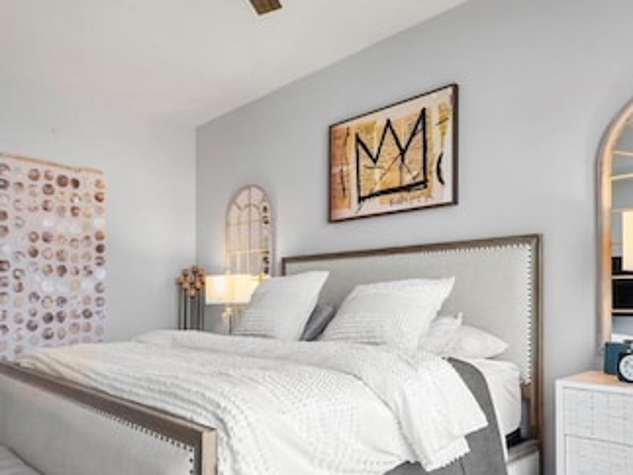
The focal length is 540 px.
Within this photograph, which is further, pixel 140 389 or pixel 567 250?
pixel 567 250

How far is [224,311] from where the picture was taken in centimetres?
447

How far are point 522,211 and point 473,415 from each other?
1287 mm

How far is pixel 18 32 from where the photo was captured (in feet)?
11.1

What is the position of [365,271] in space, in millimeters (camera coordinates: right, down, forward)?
(304, 238, 3483)

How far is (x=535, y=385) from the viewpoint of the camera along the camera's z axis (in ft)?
8.74

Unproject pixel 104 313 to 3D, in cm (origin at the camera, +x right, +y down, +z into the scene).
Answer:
(-177, 64, 434)

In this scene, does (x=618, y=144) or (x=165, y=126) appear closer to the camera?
(x=618, y=144)

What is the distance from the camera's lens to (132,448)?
139 centimetres

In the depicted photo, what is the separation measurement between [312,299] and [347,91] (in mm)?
1516

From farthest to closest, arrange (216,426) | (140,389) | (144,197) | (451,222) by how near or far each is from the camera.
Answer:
1. (144,197)
2. (451,222)
3. (140,389)
4. (216,426)

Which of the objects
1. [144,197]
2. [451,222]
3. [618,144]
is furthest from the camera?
[144,197]

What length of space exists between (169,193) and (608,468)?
13.2 ft

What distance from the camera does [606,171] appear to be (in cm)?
260

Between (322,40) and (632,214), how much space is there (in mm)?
2201

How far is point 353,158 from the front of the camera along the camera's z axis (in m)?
3.73

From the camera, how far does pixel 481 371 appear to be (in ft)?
7.58

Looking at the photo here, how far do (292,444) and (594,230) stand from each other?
1.89 m

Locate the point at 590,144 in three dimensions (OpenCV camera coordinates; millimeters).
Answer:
(1271, -413, 2686)

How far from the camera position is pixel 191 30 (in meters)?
3.45

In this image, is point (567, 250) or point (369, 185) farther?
point (369, 185)

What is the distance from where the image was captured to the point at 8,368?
2.43 metres

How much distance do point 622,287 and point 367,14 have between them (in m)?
2.04
